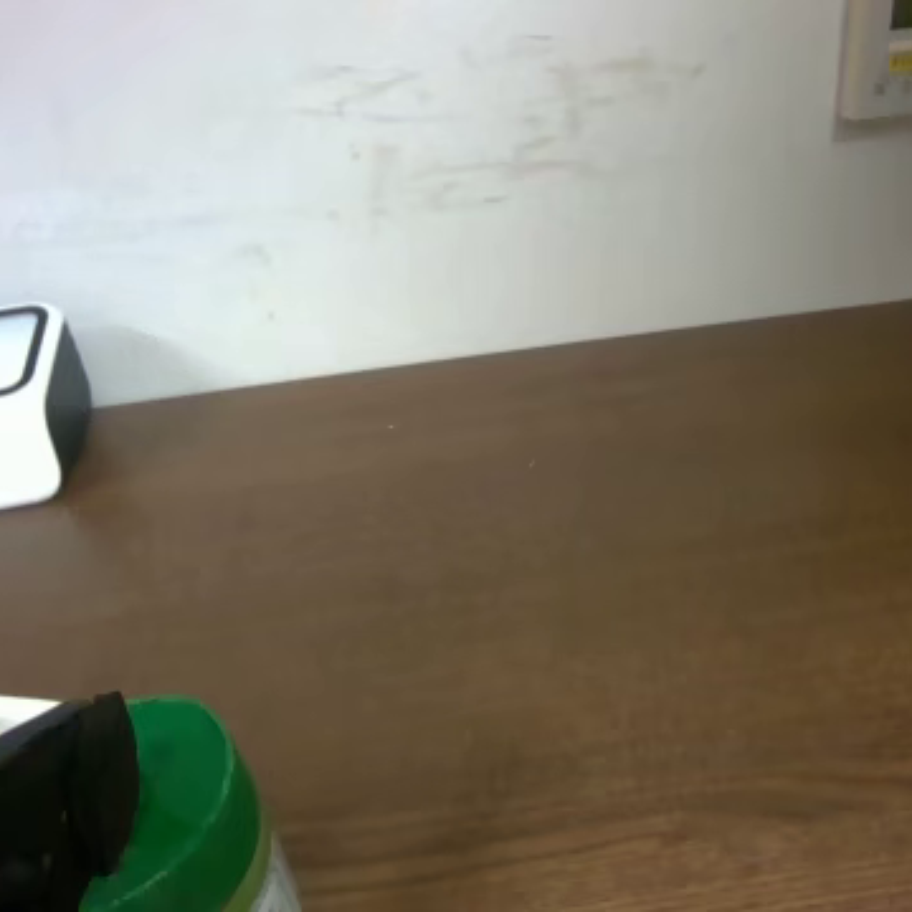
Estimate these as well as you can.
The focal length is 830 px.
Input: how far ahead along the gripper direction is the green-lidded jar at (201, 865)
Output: It's 2.3 in.
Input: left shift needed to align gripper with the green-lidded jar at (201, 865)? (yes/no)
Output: Yes.
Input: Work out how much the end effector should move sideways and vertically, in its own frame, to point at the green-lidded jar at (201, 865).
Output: You'd move 2.9 in left and 3.7 in down.
